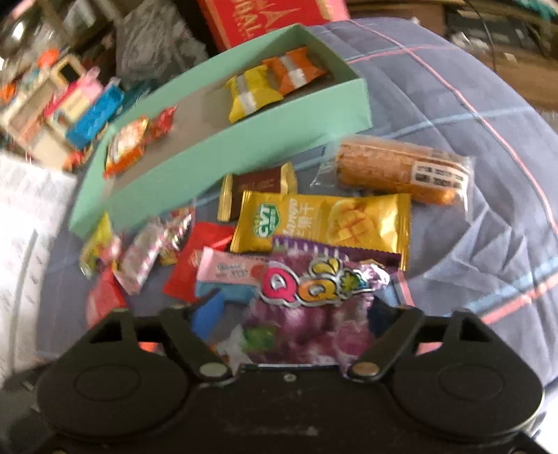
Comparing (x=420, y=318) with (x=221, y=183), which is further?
(x=221, y=183)

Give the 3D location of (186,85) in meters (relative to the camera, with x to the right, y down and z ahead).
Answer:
(-0.170, -0.240, 0.356)

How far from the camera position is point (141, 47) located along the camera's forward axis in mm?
769

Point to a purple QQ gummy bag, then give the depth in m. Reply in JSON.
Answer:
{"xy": [314, 314], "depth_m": 0.125}

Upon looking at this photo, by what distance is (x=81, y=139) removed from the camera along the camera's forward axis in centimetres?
64.3

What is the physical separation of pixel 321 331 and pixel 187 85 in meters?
0.416

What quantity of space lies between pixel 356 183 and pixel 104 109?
1.014 meters

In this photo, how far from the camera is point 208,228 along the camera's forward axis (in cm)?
22.3

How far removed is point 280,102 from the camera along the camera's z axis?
0.290m

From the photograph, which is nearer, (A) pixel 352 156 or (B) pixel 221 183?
(A) pixel 352 156

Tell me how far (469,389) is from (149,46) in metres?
1.235

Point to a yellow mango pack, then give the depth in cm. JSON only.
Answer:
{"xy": [324, 221], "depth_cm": 18.2}

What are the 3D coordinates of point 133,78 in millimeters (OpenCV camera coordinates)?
(-703, -690, 870)

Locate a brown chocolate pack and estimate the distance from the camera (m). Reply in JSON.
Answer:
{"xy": [258, 184], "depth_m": 0.225}

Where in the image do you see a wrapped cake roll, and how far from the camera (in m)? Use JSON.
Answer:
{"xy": [400, 171], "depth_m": 0.161}

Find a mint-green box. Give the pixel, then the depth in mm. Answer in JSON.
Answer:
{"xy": [243, 139], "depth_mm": 215}

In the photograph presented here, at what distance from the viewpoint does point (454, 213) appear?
16.3cm

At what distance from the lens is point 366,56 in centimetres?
29.6

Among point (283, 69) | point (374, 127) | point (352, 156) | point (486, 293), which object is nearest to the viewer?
point (486, 293)

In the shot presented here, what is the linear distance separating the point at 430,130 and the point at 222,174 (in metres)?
0.204

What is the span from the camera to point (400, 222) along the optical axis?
16.5cm

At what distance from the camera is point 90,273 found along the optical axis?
0.268 metres
